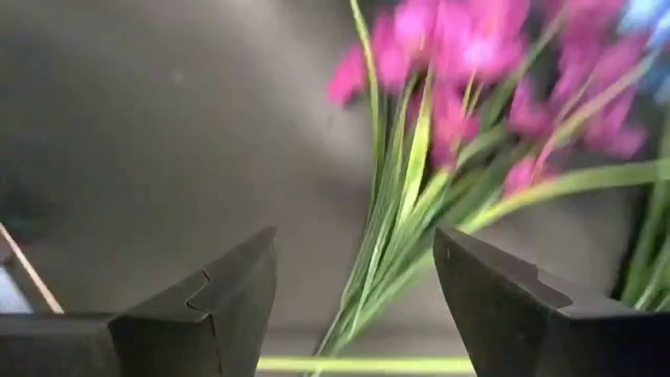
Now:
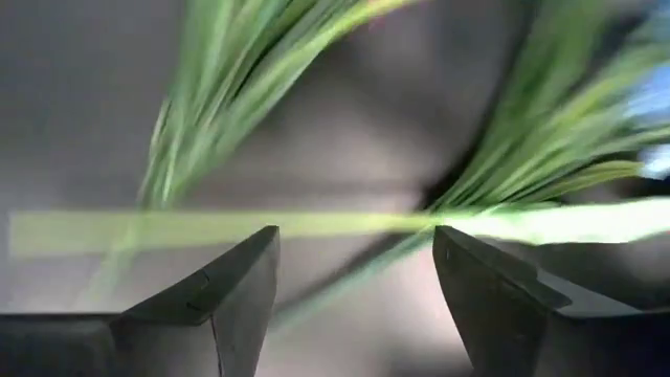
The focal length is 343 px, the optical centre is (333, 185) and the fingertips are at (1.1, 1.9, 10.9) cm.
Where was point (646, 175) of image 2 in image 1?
out of view
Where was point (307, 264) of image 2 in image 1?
out of view
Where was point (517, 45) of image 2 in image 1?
[636, 219]
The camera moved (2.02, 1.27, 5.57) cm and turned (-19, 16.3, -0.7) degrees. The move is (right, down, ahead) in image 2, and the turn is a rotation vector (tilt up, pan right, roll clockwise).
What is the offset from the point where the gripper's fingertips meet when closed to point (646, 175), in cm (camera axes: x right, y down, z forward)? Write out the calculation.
In image 1: out of view, so can't triangulate
Depth ≈ 13.8 cm
Right of the camera ≈ 12.8 cm
Down from the camera ≈ -0.4 cm
From the fingertips = (right, down, depth) - fingertips = (12.8, -0.4, 13.8) - (1.1, 1.9, 10.9) = (11.7, -2.3, 2.9) cm
Would the fingertips close on that exact spot? no
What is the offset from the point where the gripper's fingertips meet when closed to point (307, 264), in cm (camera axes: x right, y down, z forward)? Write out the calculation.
In image 1: out of view, so can't triangulate
Depth ≈ 16.3 cm
Right of the camera = (x - centre x) · depth / focal length = (307 - 333) · 16.3 / 343 = -1.2 cm
Down from the camera = (y - centre y) · depth / focal length = (264 - 185) · 16.3 / 343 = 3.8 cm
From the fingertips = (right, down, depth) - fingertips = (-1.2, 3.8, 16.3) - (1.1, 1.9, 10.9) = (-2.3, 1.9, 5.4) cm
Would the fingertips close on that exact spot? no
